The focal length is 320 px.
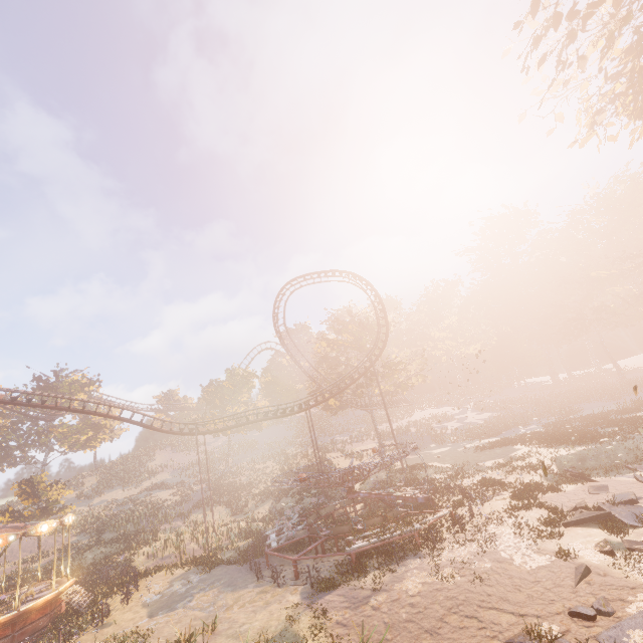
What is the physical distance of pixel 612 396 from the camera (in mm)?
45031

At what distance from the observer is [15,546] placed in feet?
114

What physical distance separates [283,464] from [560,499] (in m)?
35.9

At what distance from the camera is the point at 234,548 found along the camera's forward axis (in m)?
23.7

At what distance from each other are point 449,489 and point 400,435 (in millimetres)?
26208

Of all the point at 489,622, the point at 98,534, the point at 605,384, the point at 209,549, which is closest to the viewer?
the point at 489,622

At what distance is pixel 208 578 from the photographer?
1864 centimetres

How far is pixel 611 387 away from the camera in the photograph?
2007 inches

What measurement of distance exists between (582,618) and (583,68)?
2261cm

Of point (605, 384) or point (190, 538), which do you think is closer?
point (190, 538)

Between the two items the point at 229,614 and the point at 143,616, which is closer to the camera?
the point at 229,614

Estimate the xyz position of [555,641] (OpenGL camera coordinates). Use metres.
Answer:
(5.97, -8.18, -8.22)

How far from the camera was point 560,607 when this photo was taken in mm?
9453

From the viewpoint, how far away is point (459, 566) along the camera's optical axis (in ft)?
41.0

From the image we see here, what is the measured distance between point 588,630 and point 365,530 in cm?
1060

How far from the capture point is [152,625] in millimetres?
14398

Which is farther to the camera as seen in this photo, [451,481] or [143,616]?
[451,481]

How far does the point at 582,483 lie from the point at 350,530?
14043mm

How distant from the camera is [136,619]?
15508 millimetres

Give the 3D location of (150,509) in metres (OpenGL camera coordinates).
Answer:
(-21.01, -23.11, -39.44)

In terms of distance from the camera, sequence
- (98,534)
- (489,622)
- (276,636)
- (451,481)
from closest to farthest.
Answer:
(489,622) → (276,636) → (451,481) → (98,534)

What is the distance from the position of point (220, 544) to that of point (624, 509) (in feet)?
85.7

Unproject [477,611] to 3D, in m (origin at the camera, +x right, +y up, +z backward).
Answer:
(4.83, -8.97, -9.95)
